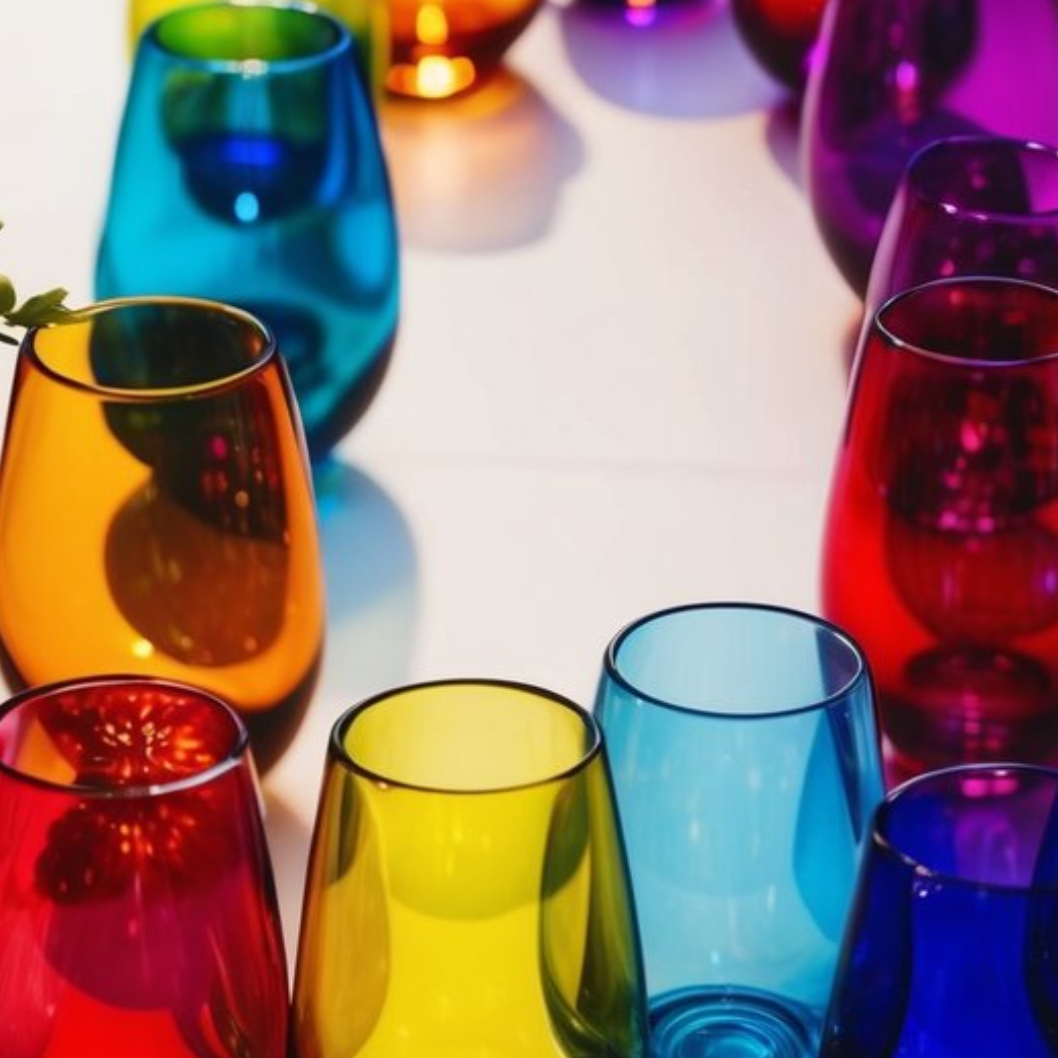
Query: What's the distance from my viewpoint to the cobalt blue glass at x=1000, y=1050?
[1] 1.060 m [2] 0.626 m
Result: [1] 1.060 m
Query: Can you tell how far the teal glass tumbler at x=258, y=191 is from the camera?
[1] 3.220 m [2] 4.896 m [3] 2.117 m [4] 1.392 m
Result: [4] 1.392 m
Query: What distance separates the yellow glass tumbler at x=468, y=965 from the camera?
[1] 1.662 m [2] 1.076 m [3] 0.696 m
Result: [2] 1.076 m
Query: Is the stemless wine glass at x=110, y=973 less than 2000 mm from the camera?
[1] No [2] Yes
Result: [2] Yes
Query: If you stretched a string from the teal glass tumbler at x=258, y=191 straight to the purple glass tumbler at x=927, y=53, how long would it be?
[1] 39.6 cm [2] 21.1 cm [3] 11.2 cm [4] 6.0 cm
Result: [2] 21.1 cm
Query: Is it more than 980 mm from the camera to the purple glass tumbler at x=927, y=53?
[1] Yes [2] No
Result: [1] Yes
